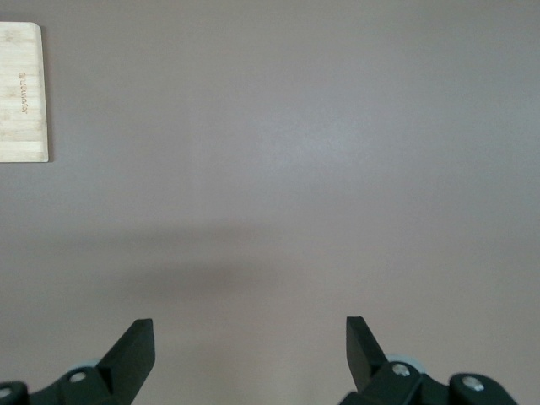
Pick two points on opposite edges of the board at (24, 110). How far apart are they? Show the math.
Actual size ≈ 24.3 cm
Opposite edges: (24, 22), (24, 161)
Size in the image = 161 − 22 = 139 px
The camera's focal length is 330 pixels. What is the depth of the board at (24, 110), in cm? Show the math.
Distance = focal length × actual size ÷ size in the image = 330 × 24.3 ÷ 139 = 57.7 cm
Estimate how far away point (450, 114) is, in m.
0.608
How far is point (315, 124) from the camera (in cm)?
60.4
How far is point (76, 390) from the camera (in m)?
0.097
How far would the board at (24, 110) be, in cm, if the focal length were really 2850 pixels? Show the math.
Distance = focal length × actual size ÷ size in the image = 2850 × 24.3 ÷ 139 = 498.2 cm
